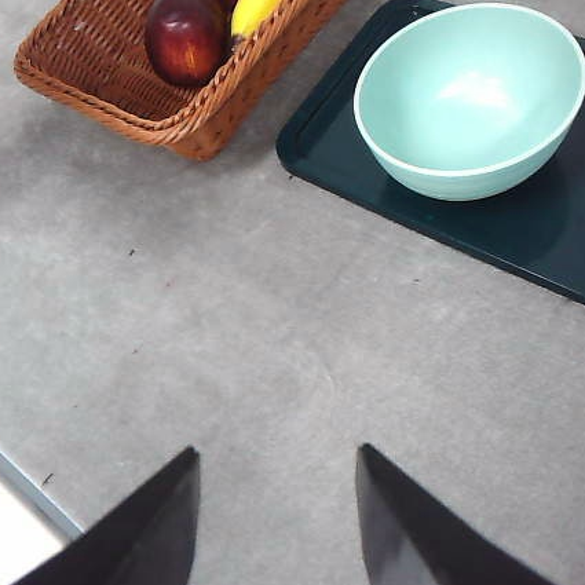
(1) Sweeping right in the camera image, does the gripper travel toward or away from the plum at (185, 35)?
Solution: Away from.
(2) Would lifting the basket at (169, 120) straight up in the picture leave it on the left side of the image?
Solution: Yes.
